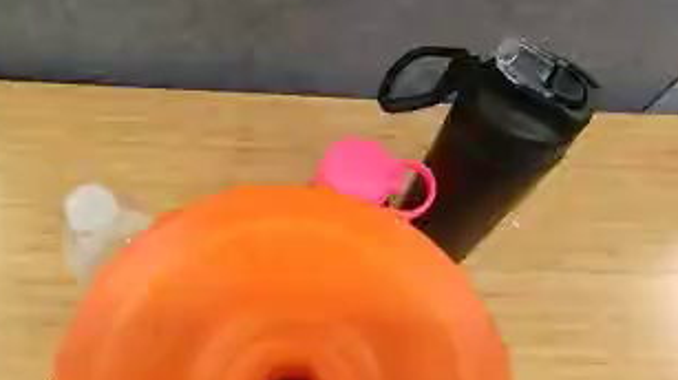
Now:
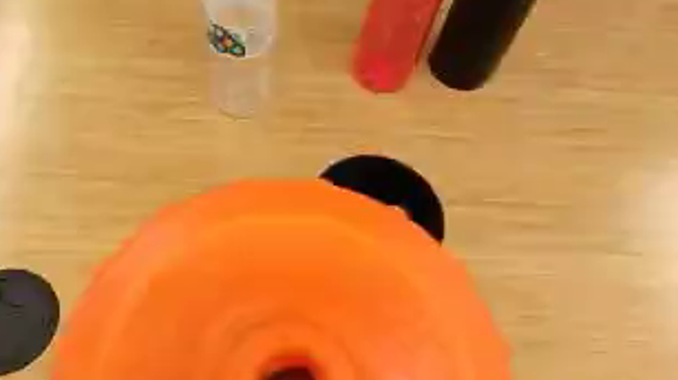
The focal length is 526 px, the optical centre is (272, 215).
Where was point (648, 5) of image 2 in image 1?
[641, 143]
